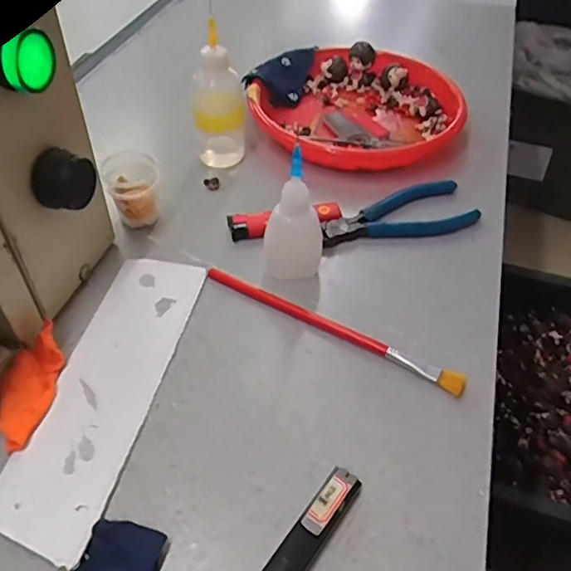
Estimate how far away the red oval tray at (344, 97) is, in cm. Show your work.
Opposite edges: (248, 106), (467, 106)
True span parallel to the image plane ≈ 19.0 cm
Span in pixels = 467 - 248 = 219 px
Focal length ≈ 570 px
Depth = focal length × true span / span in pixels = 570 × 19.0 / 219 = 49.5 cm
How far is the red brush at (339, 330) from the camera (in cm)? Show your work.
Opposite edges: (213, 268), (465, 389)
True span parallel to the image plane ≈ 16.7 cm
Span in pixels = √((465 - 213)² + (389 - 268)²) = 280 px
Depth = focal length × true span / span in pixels = 570 × 16.7 / 280 = 34.0 cm
